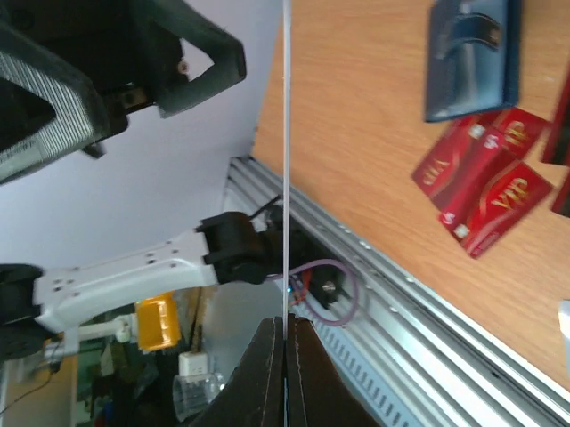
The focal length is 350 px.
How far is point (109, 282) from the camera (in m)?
0.400
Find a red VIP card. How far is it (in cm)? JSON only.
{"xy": [515, 190], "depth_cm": 27.7}
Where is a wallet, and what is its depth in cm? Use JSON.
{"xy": [474, 37], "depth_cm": 25.1}
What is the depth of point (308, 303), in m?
0.490
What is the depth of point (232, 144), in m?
0.740
